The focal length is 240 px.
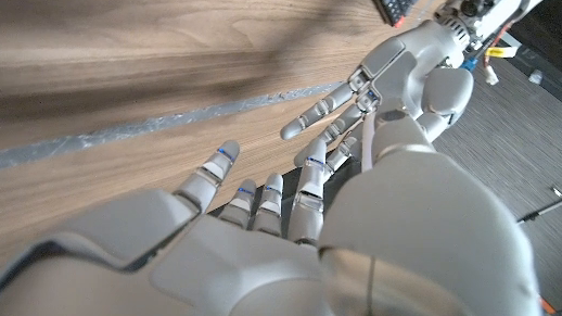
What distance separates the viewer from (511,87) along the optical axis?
134.3cm

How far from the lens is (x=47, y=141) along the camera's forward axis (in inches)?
8.30

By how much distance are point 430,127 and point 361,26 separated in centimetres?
27.6

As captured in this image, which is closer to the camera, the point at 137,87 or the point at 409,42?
the point at 137,87

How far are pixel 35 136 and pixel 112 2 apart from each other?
0.387 ft

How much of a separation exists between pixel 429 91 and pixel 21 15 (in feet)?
1.019

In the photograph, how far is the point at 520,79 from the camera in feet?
4.326

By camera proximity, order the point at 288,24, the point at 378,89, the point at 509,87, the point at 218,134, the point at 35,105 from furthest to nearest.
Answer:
1. the point at 509,87
2. the point at 218,134
3. the point at 288,24
4. the point at 378,89
5. the point at 35,105

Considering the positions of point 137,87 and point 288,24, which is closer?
point 137,87

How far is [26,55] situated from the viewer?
0.554 feet

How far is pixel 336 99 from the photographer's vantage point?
29.0 cm

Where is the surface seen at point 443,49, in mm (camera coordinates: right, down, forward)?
(177, -108, 266)

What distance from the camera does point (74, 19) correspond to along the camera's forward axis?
0.173 m

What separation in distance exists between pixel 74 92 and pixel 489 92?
1.862m

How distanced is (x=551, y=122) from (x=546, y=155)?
0.559ft

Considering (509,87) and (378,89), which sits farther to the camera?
(509,87)

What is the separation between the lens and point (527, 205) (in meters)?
1.390

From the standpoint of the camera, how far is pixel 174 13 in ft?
0.698

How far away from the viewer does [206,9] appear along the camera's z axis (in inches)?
9.01

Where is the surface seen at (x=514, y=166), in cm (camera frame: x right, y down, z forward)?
(139.5, 5.0, 139.2)

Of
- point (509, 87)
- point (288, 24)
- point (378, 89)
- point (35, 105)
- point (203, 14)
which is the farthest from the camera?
point (509, 87)

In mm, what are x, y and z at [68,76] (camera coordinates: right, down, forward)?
(-158, -55, 191)

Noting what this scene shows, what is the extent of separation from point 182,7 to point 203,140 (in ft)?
0.551
